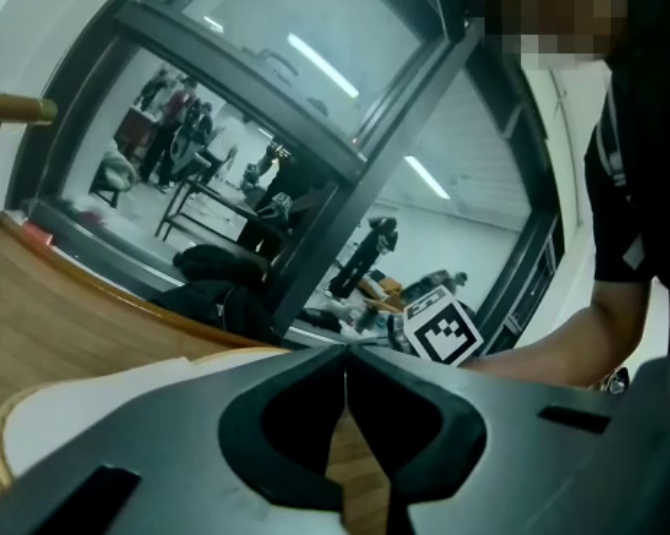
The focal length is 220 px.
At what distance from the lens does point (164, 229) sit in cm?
95.1

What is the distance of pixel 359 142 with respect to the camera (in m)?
0.601

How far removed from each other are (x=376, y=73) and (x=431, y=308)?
0.812 meters

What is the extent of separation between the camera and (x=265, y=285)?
29.50 inches

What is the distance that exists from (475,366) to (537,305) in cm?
274.7

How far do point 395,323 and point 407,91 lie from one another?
72.3 centimetres

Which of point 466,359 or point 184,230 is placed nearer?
point 466,359

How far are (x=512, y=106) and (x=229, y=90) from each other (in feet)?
5.813

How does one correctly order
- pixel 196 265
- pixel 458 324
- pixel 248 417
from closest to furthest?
pixel 248 417, pixel 458 324, pixel 196 265

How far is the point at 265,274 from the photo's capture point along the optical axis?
2.625 feet

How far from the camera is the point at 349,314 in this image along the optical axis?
1.389m

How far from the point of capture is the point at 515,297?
148.9 centimetres

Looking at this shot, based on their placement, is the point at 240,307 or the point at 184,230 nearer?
the point at 240,307

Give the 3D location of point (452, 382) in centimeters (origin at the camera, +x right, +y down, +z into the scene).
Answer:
(4.1, 4.2, 6.9)

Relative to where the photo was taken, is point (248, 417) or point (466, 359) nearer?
point (248, 417)

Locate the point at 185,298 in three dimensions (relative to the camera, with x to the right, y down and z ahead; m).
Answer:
(-0.362, 0.082, 0.477)

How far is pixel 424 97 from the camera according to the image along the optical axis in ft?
1.820

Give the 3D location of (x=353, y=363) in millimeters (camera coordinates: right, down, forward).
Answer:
(9, 46, 100)

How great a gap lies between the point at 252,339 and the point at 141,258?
46.7 centimetres

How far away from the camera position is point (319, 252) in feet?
2.074

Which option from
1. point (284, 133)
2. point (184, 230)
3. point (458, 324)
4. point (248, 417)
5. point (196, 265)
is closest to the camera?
point (248, 417)

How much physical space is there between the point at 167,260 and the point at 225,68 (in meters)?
0.687

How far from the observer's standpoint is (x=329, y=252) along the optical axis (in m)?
0.643
